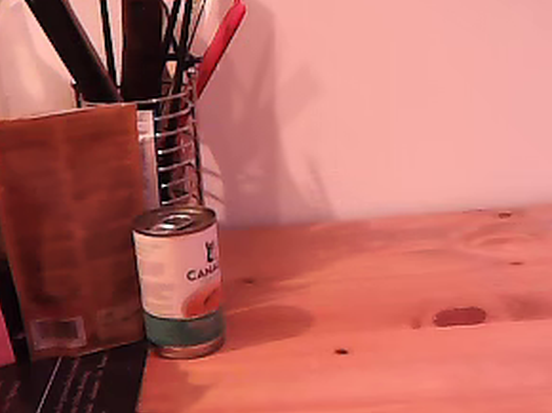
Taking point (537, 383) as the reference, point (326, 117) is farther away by 23.9 centimetres.
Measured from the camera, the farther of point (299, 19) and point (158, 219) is point (299, 19).
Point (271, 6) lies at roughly 73.3 centimetres from the camera.
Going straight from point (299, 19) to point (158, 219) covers 27.6 centimetres.
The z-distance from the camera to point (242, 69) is 75.1 centimetres.
